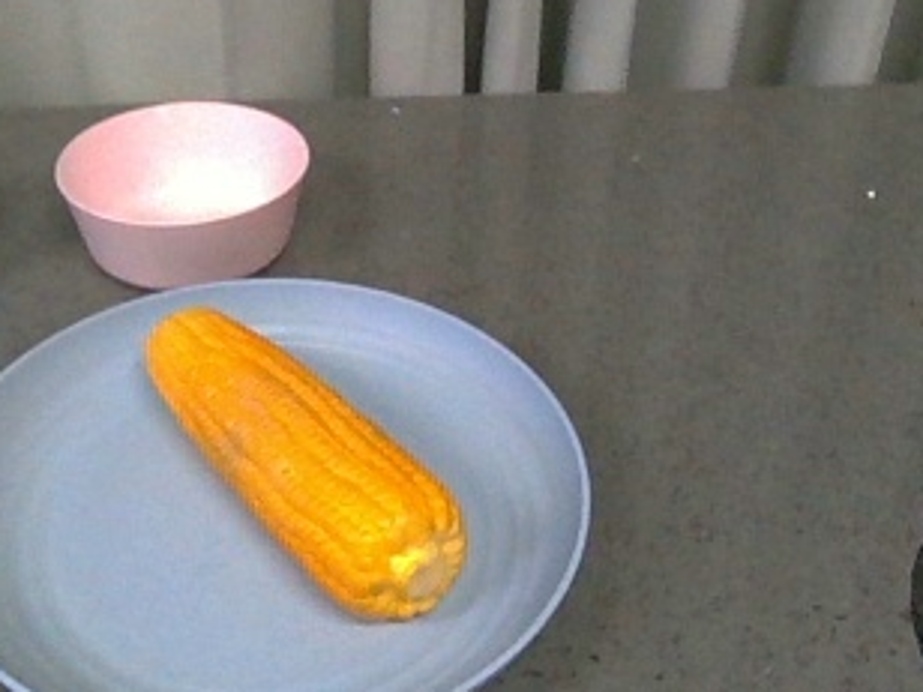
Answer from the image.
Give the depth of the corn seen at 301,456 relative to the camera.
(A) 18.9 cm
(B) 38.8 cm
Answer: B
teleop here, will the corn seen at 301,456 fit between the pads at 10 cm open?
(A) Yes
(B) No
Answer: A
